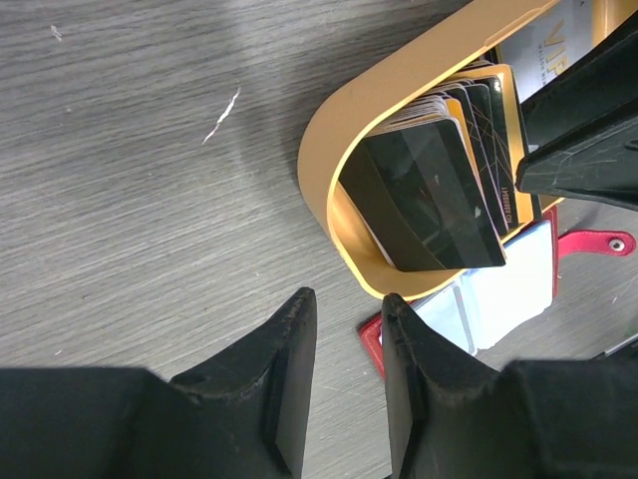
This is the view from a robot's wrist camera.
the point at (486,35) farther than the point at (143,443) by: 109 millimetres.
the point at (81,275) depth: 183 millimetres.
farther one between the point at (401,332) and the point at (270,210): The point at (270,210).
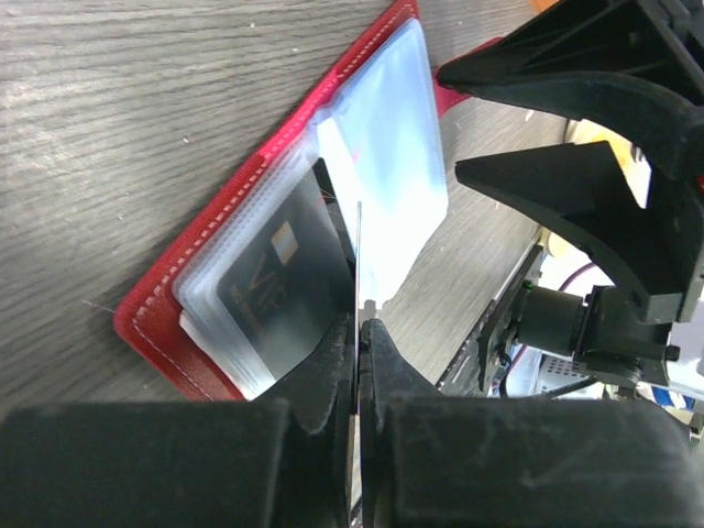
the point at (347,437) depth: 78 millimetres.
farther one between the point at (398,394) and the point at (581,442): The point at (398,394).
